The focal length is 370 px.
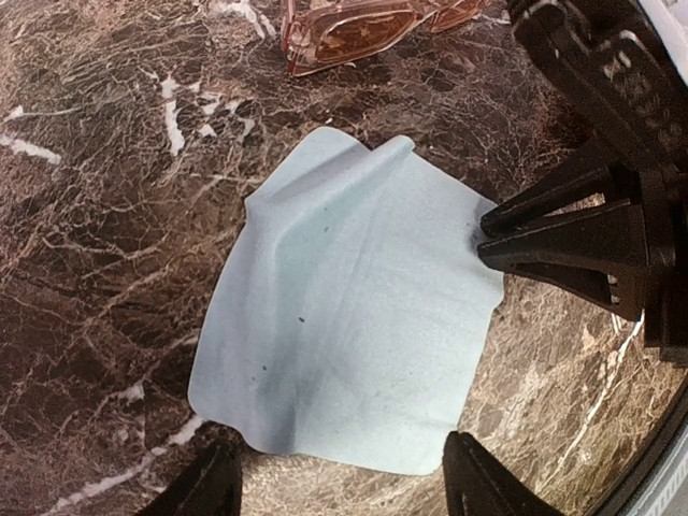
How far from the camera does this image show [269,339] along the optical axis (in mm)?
125

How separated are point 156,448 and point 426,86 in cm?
20.8

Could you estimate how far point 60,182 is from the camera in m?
0.123

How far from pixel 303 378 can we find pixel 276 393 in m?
0.016

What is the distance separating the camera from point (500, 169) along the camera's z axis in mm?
177

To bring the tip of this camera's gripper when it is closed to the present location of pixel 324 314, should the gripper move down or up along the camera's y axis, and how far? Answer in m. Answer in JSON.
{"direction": "up", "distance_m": 0.032}

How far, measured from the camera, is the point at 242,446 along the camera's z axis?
130 millimetres

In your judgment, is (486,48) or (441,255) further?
(486,48)

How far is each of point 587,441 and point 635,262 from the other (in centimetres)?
15.8

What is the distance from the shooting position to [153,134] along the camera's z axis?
135mm

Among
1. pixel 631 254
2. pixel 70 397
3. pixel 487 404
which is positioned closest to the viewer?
pixel 631 254

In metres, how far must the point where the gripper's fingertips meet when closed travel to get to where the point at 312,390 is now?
0.048

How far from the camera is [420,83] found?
17.1 cm

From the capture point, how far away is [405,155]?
6.28 inches

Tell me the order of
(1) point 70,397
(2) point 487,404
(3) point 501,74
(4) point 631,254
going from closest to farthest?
(4) point 631,254
(1) point 70,397
(2) point 487,404
(3) point 501,74

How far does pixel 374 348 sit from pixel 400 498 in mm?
74

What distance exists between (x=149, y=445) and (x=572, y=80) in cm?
17.2

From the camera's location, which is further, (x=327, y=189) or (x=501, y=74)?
(x=501, y=74)

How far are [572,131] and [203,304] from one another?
0.787ft

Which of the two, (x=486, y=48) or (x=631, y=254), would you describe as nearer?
(x=631, y=254)

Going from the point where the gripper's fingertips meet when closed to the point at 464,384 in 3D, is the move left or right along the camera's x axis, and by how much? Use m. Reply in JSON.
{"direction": "right", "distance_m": 0.057}

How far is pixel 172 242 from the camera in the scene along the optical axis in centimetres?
13.3

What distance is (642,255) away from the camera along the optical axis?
0.286ft

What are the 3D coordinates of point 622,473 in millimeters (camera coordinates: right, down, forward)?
(217, 161, 185)

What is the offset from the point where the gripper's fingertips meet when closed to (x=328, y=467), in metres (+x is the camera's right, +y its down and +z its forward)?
(-0.005, 0.033, 0.045)

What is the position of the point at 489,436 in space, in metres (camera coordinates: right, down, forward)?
(0.077, 0.088, 0.158)

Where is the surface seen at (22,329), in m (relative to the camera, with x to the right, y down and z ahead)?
(-0.128, 0.029, 0.112)
